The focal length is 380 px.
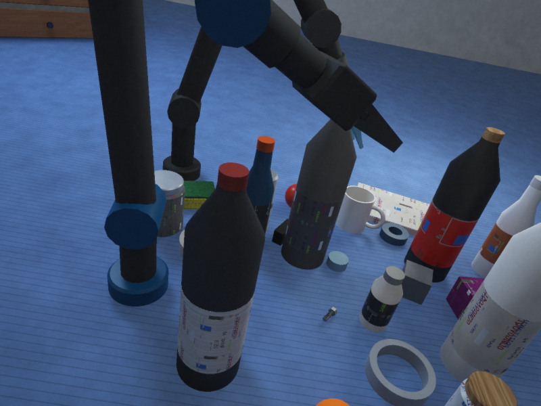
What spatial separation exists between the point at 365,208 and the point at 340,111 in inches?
17.20

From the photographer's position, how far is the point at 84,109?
118.9 cm

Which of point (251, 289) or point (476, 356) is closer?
point (251, 289)

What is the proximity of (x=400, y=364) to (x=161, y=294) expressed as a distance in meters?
0.392

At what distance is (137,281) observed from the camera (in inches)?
23.43

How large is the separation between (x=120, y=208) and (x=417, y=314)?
535mm

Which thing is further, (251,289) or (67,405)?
(67,405)

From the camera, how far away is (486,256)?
802 mm

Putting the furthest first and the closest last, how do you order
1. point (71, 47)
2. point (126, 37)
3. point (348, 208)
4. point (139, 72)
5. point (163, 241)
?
1. point (71, 47)
2. point (348, 208)
3. point (163, 241)
4. point (139, 72)
5. point (126, 37)

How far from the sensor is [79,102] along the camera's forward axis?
122.6cm

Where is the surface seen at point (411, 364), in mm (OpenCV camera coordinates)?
(219, 251, 597)

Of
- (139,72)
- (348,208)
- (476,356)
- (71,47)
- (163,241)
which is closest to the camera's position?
(139,72)

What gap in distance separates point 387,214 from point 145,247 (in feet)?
1.981

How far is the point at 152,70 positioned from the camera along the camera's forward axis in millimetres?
1637

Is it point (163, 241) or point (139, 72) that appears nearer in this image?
point (139, 72)

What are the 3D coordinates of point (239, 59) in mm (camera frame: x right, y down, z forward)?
(-166, -775, 2071)

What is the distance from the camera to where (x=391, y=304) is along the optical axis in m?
0.605

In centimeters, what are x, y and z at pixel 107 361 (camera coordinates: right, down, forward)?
(-22.1, 21.4, 52.0)

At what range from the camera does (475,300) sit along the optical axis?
556 millimetres

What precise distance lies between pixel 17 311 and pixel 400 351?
1.895ft

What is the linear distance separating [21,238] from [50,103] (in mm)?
661

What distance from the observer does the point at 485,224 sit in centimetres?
101.2

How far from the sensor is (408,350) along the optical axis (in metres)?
0.593
